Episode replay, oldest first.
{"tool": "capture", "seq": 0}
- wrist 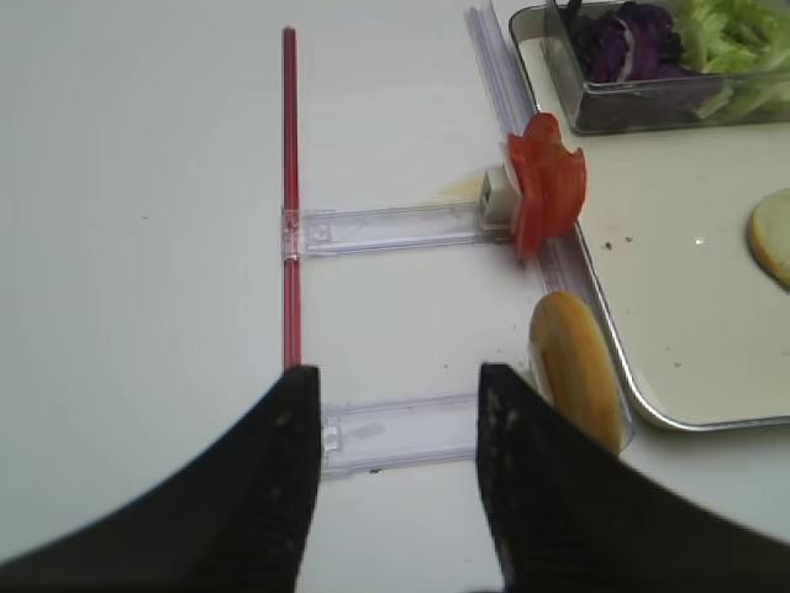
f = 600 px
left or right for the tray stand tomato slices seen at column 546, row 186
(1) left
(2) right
2

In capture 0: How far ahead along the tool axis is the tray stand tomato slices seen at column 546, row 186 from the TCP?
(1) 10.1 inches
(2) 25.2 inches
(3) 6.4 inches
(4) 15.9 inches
1

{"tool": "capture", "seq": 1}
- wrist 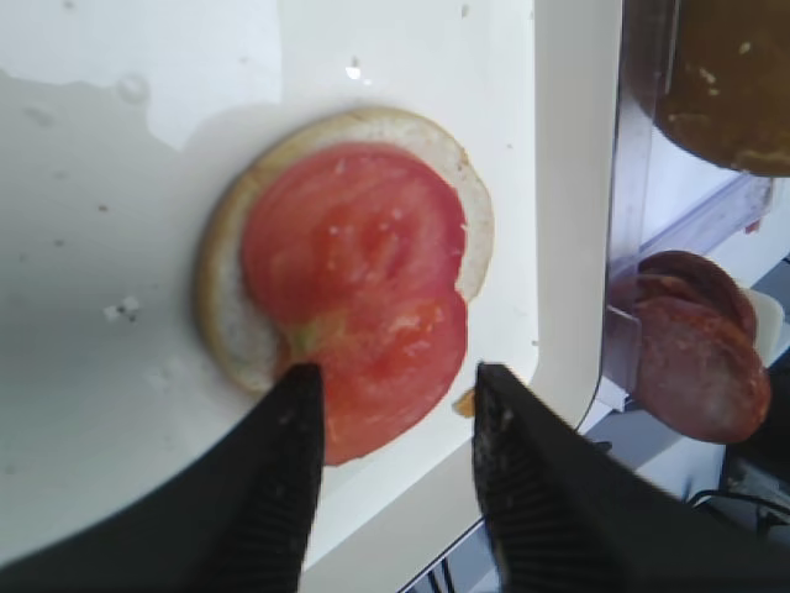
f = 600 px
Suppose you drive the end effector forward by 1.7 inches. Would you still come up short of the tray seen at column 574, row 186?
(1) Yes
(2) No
1

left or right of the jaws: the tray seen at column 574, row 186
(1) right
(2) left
1

